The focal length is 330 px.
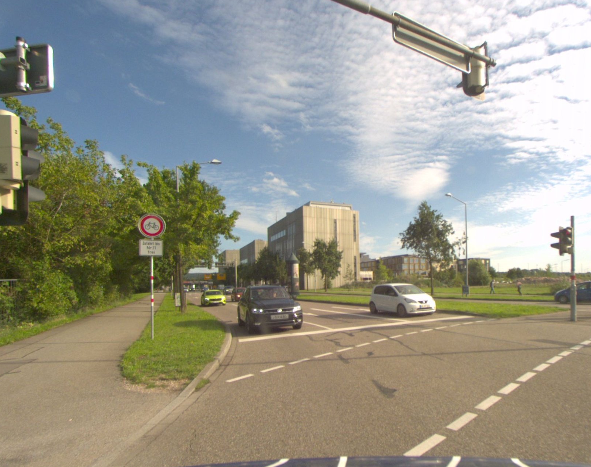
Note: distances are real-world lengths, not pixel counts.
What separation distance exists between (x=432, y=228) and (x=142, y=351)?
32.0 metres

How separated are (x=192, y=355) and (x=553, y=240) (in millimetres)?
11669

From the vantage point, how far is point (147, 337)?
37.1ft

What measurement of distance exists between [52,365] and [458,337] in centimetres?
987

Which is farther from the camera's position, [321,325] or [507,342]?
[321,325]

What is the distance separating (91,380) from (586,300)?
25208 mm

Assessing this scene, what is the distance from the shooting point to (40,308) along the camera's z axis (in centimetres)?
1406

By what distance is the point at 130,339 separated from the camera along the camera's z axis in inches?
439

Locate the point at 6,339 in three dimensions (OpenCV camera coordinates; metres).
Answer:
(-8.57, 3.29, 11.12)

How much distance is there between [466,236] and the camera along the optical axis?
112 ft

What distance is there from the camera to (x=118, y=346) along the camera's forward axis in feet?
32.8

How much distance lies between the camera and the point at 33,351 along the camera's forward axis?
9.68 m

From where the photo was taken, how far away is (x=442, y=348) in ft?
24.4

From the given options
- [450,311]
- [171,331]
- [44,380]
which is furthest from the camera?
[450,311]

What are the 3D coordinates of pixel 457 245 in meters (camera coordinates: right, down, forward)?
(17.84, 1.16, 34.68)

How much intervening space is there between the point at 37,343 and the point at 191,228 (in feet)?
28.4

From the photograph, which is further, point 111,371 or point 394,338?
point 394,338

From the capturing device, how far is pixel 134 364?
291 inches

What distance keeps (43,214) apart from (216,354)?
987cm

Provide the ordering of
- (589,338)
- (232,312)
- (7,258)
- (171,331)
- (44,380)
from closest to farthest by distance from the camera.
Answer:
(44,380)
(589,338)
(171,331)
(7,258)
(232,312)

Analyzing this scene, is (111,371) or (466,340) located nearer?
(111,371)

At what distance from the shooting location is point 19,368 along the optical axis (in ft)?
25.3

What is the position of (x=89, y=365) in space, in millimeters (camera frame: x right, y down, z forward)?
(-4371, 2878, 7581)
